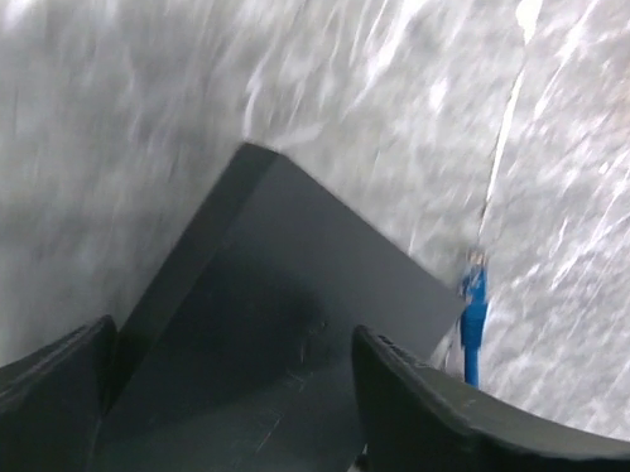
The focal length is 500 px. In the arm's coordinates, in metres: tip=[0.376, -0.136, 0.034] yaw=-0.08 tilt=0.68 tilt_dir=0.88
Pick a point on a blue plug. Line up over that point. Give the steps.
Blue plug: pixel (474, 283)
Where the gripper would land: (232, 333)
Error right in the image ≈ 0.116 m
Error up in the image ≈ -0.005 m, after correcting for the viewing angle (in raw pixels, the point is above the landing spot)
Image right, in the arm's axes = (cos(yaw), sin(yaw)) = (cos(-0.08), sin(-0.08)) = (0.997, -0.080)
Image up, in the arm's axes = (-sin(yaw), cos(yaw)) = (0.080, 0.997)
Move = error right × image right + error up × image up = 0.116 × (0.997, -0.080) + (-0.005) × (0.080, 0.997) = (0.115, -0.014) m
New position = tip + move = (0.376, -0.136) + (0.115, -0.014) = (0.491, -0.150) m
Length of the move = √(0.115² + (-0.014)²) = 0.116 m
Lined up already (within 0.02 m)? 0.116 ≥ 0.02, so no
